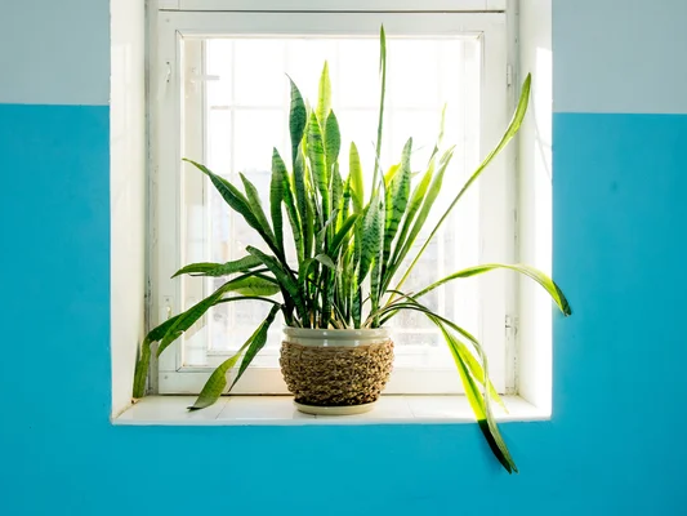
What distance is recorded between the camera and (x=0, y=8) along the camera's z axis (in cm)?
165

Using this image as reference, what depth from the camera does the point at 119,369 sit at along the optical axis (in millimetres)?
1711

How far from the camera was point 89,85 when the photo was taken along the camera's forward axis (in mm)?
1657

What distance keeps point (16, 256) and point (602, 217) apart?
4.26 feet

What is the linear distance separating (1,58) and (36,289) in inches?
20.3

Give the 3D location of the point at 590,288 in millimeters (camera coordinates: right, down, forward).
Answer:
(548, 67, 1687)

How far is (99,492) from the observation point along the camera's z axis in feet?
5.39

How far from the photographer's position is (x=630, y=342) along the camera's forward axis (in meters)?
1.69

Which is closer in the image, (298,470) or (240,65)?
(298,470)

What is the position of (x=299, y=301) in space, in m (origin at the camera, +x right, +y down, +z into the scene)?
(-0.10, 0.10, 1.70)

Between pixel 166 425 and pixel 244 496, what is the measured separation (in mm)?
230

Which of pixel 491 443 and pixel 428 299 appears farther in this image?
pixel 428 299

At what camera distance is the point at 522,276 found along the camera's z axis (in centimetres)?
193

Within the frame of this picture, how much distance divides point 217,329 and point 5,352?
1.77ft

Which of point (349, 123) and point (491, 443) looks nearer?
point (491, 443)

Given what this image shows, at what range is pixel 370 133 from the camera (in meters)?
2.01

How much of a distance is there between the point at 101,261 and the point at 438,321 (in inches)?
30.0

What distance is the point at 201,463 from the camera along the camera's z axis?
64.8 inches

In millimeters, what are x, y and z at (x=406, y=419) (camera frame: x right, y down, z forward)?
(138, 354, 1659)

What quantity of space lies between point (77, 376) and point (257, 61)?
932 mm

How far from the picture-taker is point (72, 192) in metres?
1.65
